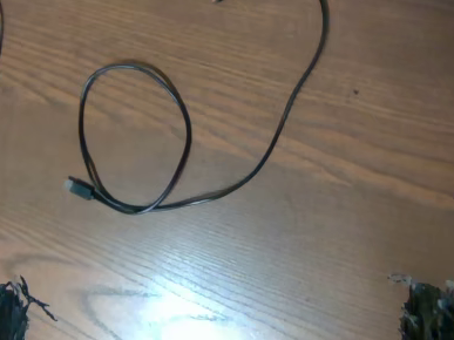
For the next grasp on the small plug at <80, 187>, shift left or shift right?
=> Left, that's it.
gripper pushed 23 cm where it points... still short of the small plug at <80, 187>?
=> yep
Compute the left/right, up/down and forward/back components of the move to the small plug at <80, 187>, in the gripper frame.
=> You'd move 15.5 cm left, 12.6 cm down and 34.8 cm forward.
